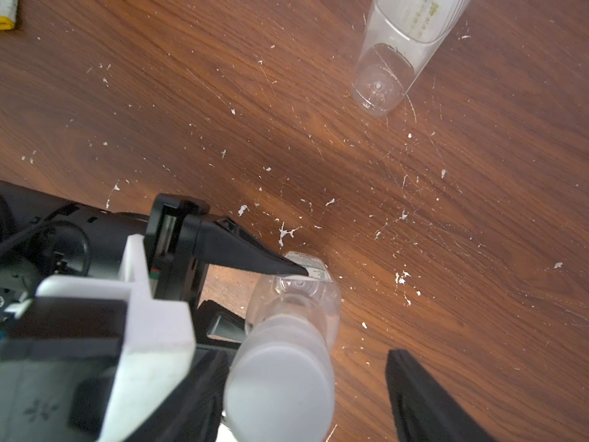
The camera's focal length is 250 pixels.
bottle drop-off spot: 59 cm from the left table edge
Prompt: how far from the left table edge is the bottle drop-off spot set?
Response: 59 cm

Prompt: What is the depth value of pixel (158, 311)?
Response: 8.3 cm

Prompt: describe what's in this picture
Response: A wrist view looks down on a dark wood-look tabletop scattered with small white flecks, where a black robot gripper is at a clear bottle with a white top and another clear container lies near the top edge.

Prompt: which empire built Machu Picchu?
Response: the Inca Empire

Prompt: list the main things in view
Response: black robot gripper, white-topped clear bottle, another clear container, wood-look table, white flecks

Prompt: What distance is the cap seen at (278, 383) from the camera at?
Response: 8.3 cm

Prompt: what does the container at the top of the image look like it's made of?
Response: It looks like clear plastic or glass.

